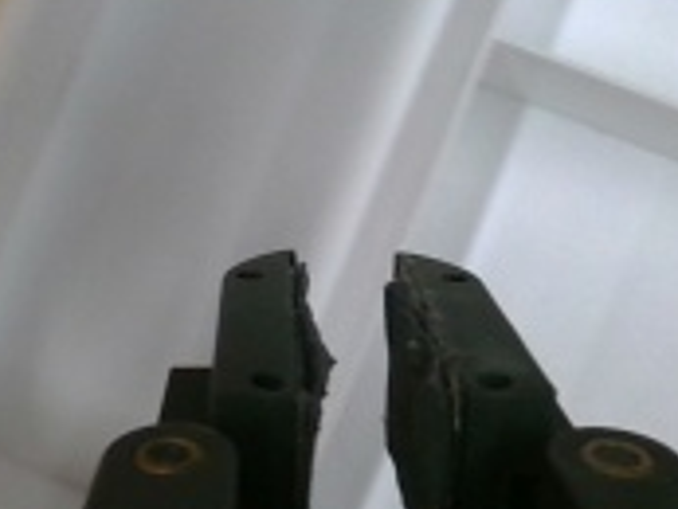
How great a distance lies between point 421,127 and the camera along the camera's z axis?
0.167m

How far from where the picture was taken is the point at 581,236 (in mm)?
172

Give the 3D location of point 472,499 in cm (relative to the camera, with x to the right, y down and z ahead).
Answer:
(1.1, 2.1, 7.3)

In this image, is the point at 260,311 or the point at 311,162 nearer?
the point at 260,311

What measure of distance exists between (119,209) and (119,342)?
2.7 cm

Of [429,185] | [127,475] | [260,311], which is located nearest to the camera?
[127,475]

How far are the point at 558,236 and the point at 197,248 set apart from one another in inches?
2.81

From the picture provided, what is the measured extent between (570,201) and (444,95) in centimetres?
3.3

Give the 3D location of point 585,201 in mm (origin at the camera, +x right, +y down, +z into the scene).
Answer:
(48, -10, 173)

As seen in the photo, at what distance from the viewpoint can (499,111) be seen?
0.172m

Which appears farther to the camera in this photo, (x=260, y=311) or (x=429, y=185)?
(x=429, y=185)

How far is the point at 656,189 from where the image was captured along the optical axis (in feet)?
0.570

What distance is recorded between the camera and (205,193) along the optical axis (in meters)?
0.171

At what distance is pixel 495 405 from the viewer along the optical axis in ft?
0.245

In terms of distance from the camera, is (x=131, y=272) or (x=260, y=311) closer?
(x=260, y=311)

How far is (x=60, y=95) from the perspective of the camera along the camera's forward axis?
0.170 m

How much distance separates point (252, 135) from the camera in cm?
17.3

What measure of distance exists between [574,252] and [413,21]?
56 mm

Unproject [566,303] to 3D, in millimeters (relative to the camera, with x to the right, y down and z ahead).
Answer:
(44, 10, 172)

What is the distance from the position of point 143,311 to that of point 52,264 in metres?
0.021

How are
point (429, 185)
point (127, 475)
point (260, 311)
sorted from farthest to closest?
1. point (429, 185)
2. point (260, 311)
3. point (127, 475)

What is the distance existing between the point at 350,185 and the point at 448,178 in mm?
19

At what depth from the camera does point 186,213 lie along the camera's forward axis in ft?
0.558
